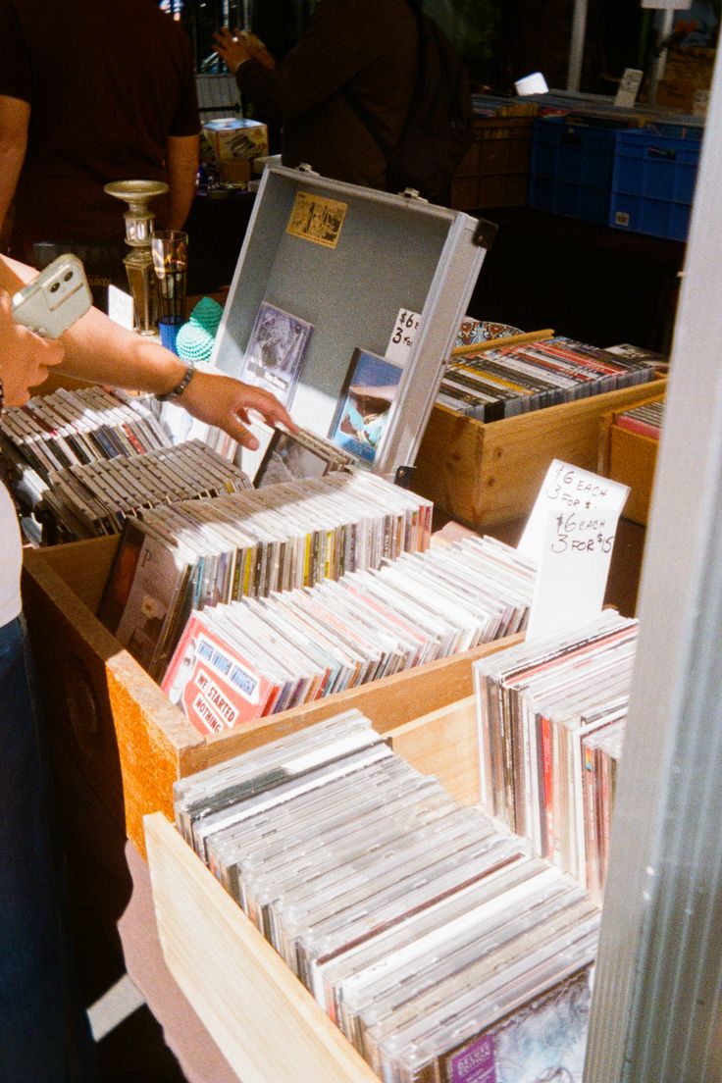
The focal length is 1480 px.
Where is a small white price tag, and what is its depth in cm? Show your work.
Location: (571, 545)
Edge pixels: (553, 631), (584, 470)
Span in the image = sqrt((584 - 553)^2 + (631 - 470)^2) = 164 px
True span: about 14.9 cm
Distance = focal length * true span / span in the image = 1480 * 14.9 / 164 = 134.5 cm
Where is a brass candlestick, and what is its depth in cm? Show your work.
Location: (139, 247)
Edge pixels: (135, 180), (146, 334)
Span in the image = sqrt((146 - 135)^2 + (334 - 180)^2) = 154 px
True span: about 21.1 cm
Distance = focal length * true span / span in the image = 1480 * 21.1 / 154 = 202.8 cm
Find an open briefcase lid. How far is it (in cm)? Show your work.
Location: (348, 310)
Edge pixels: (348, 184), (364, 464)
Span in the image = sqrt((364 - 348)^2 + (464 - 184)^2) = 280 px
True span: about 33.2 cm
Distance = focal length * true span / span in the image = 1480 * 33.2 / 280 = 175.5 cm
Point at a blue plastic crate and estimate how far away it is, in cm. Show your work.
Location: (655, 180)
Edge pixels: (644, 232), (668, 125)
Span in the image = sqrt((668 - 644)^2 + (232 - 125)^2) = 110 px
True span: about 25.0 cm
Distance = focal length * true span / span in the image = 1480 * 25.0 / 110 = 336.4 cm
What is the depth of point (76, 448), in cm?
176.4
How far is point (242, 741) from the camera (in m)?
1.281
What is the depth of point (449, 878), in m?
1.172
